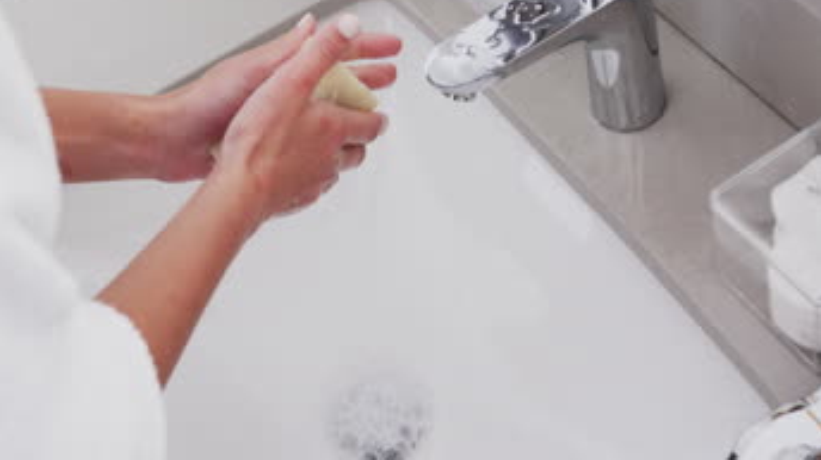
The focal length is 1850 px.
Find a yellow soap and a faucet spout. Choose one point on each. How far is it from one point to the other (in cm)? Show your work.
Yellow soap: pixel (337, 94), depth ~ 102.5 cm
Faucet spout: pixel (569, 15), depth ~ 99.6 cm
Difference across the image ~ 13.0 cm
Depth difference = 102.5 - 99.6 = 2.9 cm
Distance = sqrt(difference across the image**2 + depth difference**2) = sqrt(13.0**2 + 2.9**2) = 13.3 cm
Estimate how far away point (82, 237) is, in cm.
117.5
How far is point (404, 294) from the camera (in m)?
1.145
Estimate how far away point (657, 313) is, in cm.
102.4
